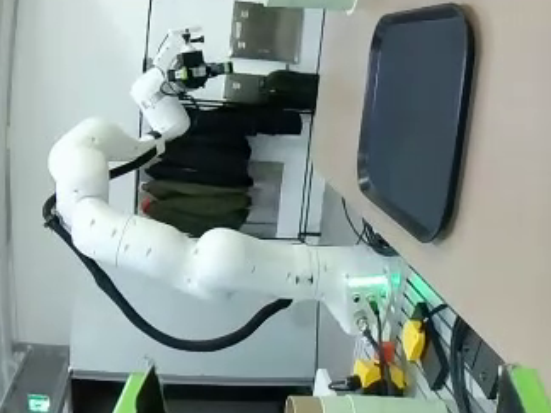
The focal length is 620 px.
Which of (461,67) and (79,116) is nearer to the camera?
(461,67)

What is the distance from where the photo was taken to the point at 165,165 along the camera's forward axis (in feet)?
13.989

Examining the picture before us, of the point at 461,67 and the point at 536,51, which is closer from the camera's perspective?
the point at 536,51

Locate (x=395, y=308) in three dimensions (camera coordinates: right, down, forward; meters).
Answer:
(0.226, 0.193, 1.141)

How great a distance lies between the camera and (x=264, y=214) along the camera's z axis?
188.25 inches

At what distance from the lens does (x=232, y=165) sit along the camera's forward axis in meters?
4.286

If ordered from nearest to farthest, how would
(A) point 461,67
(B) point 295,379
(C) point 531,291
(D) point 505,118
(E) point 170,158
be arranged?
1. (C) point 531,291
2. (D) point 505,118
3. (A) point 461,67
4. (E) point 170,158
5. (B) point 295,379

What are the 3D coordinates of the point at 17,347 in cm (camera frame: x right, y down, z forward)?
(-214.3, 115.6, 472.3)

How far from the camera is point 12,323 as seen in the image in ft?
15.185

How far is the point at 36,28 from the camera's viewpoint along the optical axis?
165.06 inches

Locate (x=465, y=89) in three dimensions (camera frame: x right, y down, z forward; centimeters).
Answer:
(18.8, -11.8, 58.9)

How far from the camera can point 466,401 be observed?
2.773ft

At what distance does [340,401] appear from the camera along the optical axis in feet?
2.947

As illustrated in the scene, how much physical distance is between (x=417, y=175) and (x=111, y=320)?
4.411 metres

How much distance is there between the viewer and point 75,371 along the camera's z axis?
477.6 cm

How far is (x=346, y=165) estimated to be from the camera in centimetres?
105.6

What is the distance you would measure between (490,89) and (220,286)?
0.712 m

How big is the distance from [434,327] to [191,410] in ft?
14.781

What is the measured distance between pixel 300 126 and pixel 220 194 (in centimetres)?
77.0

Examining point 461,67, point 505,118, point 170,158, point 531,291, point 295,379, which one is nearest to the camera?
point 531,291

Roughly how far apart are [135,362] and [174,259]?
402.2 cm

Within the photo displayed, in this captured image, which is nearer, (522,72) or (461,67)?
(522,72)

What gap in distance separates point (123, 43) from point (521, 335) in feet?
13.891
